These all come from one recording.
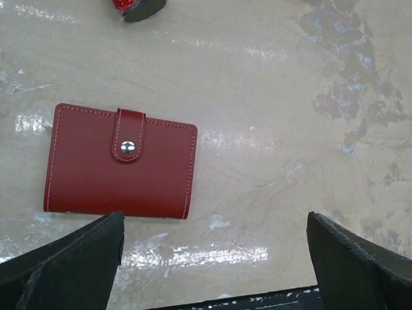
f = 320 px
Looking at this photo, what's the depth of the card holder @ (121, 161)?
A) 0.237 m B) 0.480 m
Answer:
A)
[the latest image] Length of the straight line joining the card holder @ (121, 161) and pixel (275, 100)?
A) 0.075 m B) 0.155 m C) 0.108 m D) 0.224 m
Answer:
B)
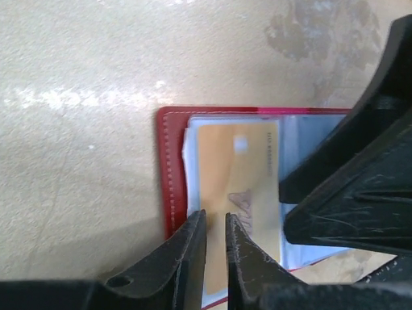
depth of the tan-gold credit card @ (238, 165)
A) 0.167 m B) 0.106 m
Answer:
A)
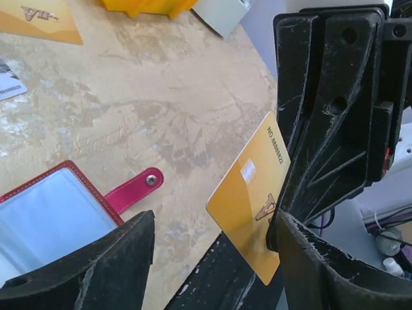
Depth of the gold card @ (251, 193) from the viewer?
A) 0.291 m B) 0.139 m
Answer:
B)
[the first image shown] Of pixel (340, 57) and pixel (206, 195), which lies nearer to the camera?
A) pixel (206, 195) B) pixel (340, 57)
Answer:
A)
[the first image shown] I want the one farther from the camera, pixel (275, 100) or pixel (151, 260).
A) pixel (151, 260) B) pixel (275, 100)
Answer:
B)
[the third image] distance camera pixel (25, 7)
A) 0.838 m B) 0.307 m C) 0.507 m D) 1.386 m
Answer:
B)
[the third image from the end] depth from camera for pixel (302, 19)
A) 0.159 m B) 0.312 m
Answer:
B)
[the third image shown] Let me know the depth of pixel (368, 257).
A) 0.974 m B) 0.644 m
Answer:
B)
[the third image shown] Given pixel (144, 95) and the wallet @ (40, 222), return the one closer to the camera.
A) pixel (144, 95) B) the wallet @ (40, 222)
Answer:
B)
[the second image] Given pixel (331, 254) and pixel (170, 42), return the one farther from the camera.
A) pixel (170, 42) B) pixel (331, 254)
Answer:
B)
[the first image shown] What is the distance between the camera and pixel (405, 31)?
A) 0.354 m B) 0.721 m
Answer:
A)
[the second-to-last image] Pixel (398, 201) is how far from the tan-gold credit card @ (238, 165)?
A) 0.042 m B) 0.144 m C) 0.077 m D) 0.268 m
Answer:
C)
